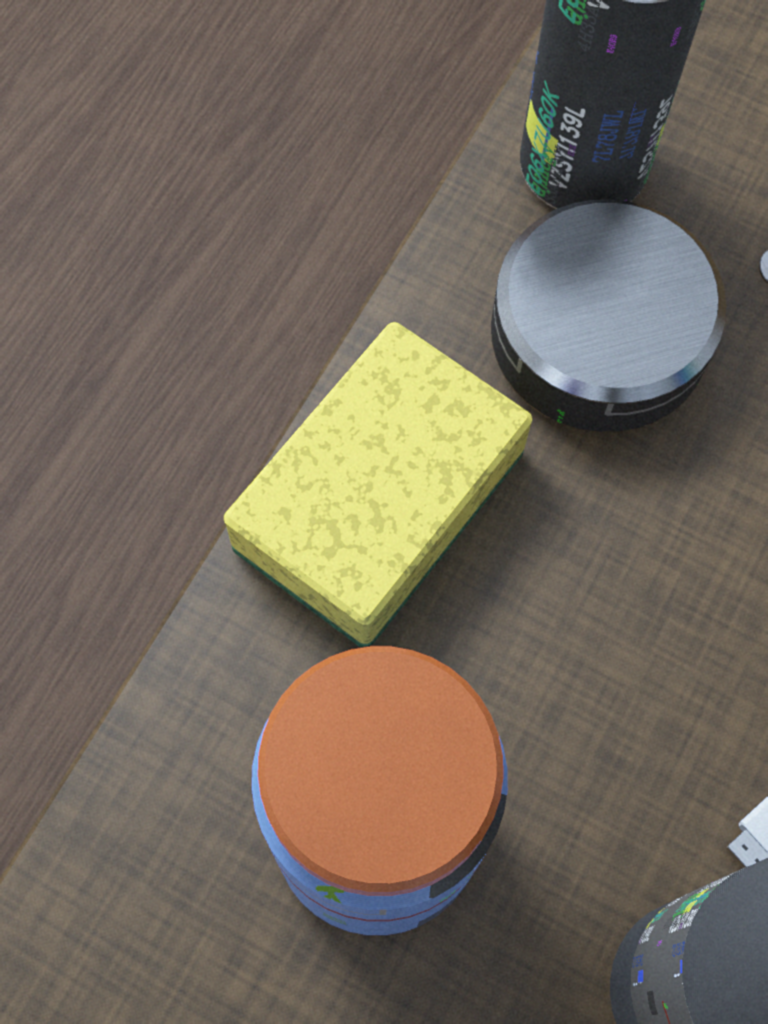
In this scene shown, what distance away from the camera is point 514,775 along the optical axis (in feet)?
1.63

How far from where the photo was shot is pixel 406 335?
517 millimetres

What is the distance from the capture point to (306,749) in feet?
1.23

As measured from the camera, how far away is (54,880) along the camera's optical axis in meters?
0.48

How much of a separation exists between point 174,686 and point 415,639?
0.287 ft

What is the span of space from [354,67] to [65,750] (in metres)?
0.70

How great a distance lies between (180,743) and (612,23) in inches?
11.15

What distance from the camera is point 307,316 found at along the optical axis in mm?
1280

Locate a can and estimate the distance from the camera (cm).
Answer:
(606,315), 52.0 cm

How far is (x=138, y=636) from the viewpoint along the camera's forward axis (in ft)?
3.85

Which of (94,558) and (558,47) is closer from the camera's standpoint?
(558,47)

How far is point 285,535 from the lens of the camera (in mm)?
490

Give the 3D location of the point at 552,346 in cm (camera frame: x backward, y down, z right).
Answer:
(-51.6, -6.0, 6.1)

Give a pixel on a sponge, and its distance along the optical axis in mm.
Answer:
(378, 483), 497 mm

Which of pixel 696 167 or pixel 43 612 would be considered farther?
pixel 43 612

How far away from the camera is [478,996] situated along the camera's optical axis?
0.47 meters

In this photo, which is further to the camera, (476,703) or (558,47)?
(558,47)

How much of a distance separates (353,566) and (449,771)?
0.413 feet

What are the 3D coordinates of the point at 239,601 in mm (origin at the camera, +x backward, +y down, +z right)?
(-517, 32, -52)
